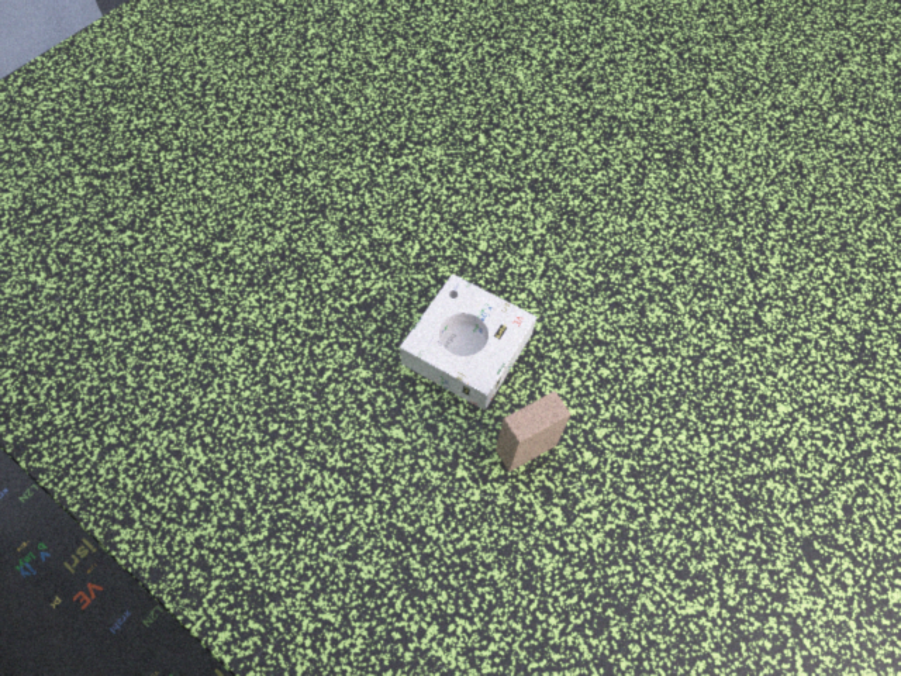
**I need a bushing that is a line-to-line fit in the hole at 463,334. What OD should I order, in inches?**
2 inches

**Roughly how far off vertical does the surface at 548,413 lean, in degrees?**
90 deg

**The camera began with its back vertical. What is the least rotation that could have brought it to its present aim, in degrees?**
61 deg

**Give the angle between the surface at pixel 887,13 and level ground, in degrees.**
0 deg

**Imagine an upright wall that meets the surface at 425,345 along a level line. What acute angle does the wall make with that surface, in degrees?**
90 deg

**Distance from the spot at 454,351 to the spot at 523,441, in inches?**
5 inches

